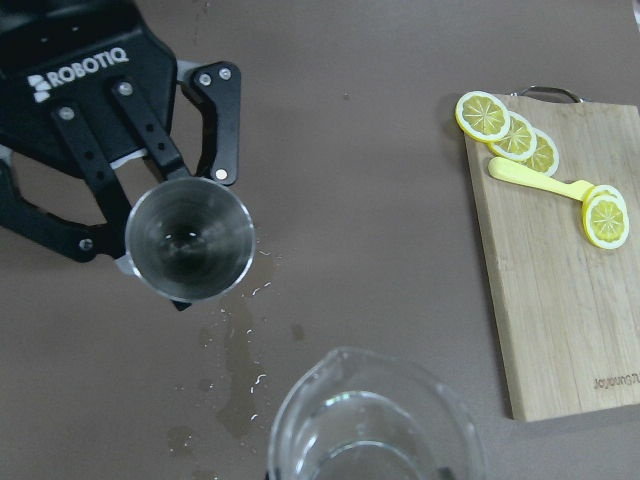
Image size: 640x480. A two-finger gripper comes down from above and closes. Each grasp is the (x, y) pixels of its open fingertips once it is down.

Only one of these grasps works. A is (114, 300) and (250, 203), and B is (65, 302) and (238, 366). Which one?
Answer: A

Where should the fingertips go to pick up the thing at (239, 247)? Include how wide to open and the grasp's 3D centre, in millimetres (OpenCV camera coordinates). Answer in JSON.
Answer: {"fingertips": [[102, 250], [272, 256]], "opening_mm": 68, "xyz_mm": [-54, 6, 193]}

